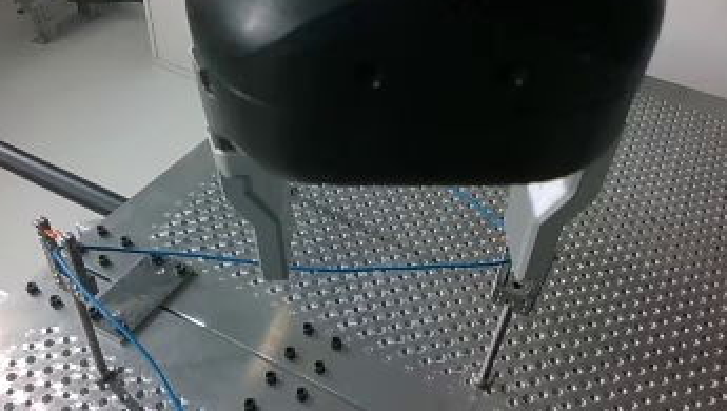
<question>How far back from the lens is the spot at pixel (125, 20), in centimeters? Roughly is fine. Say it as you would aloud.</question>
<answer>two hundred thirty-four centimetres</answer>
<question>Tell me how far into the scene the spot at pixel (167, 22) sits, measured from the camera. (Unit: centimeters) Roughly is fine. Say it as you would aloud.</question>
<answer>two hundred one centimetres</answer>
<question>What's the spatial distance between the spot at pixel (55, 119) and the spot at pixel (150, 32), in centimeters? Roughly is fine. Say it as you would aloud.</question>
<answer>forty-three centimetres</answer>
<question>Need depth of the spot at pixel (55, 119) from the camera. (Unit: centimeters) Roughly is fine. Say it as you would aloud.</question>
<answer>one hundred eighty-eight centimetres</answer>
<question>how far away is the spot at pixel (150, 32) from the camera in this shot
(Unit: centimeters) Roughly is fine. Say it as you would aloud.</question>
<answer>two hundred nine centimetres</answer>
<question>camera to the spot at pixel (390, 262) distance pls
(Unit: centimeters) Roughly is fine. Say it as you would aloud.</question>
<answer>sixty-five centimetres</answer>
<question>Farther one, the spot at pixel (374, 302) or the spot at pixel (647, 89)?</question>
<answer>the spot at pixel (647, 89)</answer>
<question>distance the spot at pixel (167, 22) and the spot at pixel (390, 262)
(Unit: centimeters) Roughly is fine. Say it as you would aloud.</question>
<answer>one hundred sixty-three centimetres</answer>
